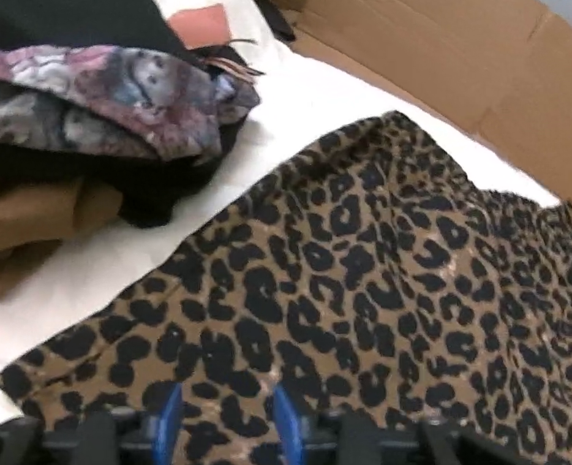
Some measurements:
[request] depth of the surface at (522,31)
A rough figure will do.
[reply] 50 centimetres
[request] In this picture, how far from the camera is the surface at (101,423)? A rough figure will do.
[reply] 8 centimetres
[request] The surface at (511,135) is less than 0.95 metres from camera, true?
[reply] yes
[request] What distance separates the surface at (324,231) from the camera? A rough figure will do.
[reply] 30 centimetres
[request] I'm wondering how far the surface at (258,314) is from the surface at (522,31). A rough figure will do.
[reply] 53 centimetres
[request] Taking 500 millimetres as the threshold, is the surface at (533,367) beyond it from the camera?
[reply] no
